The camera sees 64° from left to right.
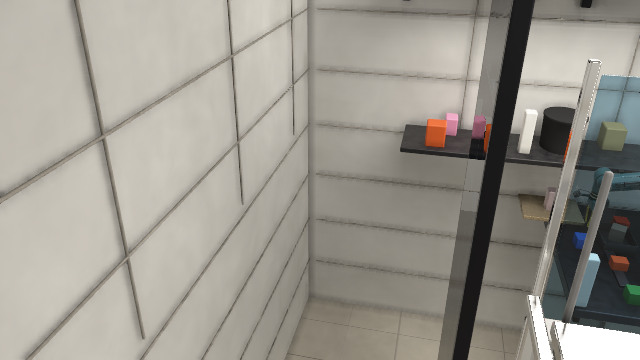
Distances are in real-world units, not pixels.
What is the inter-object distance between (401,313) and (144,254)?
7.392 feet

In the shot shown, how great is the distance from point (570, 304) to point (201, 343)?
1.139 m

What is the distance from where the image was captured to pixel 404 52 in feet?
8.255

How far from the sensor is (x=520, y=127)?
2.549m

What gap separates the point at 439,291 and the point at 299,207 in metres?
1.016

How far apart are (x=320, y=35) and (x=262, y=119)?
748mm

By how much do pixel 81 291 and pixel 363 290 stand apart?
2350 mm

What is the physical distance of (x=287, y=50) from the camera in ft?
7.479

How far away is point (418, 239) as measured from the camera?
116.90 inches

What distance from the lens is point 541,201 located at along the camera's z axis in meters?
2.629

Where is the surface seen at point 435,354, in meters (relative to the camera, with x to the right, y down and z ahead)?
(0.654, 0.988, 2.918)

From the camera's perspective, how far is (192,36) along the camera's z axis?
4.583ft

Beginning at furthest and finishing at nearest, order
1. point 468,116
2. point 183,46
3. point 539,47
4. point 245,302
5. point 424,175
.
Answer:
1. point 424,175
2. point 468,116
3. point 539,47
4. point 245,302
5. point 183,46

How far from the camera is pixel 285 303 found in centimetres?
275.9

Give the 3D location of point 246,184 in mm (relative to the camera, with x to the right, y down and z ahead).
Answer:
(-278, 17, 1950)

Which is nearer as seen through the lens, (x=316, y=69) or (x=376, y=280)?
(x=316, y=69)

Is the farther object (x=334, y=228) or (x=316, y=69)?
(x=334, y=228)

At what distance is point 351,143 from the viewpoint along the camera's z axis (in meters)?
2.797

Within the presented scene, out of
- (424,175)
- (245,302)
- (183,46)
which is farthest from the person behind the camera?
(424,175)

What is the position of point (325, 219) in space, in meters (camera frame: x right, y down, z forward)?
(0.033, 0.234, 3.054)

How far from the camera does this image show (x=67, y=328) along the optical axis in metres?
1.020

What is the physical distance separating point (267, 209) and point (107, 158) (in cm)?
121.0

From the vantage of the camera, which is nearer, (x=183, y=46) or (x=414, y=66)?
(x=183, y=46)
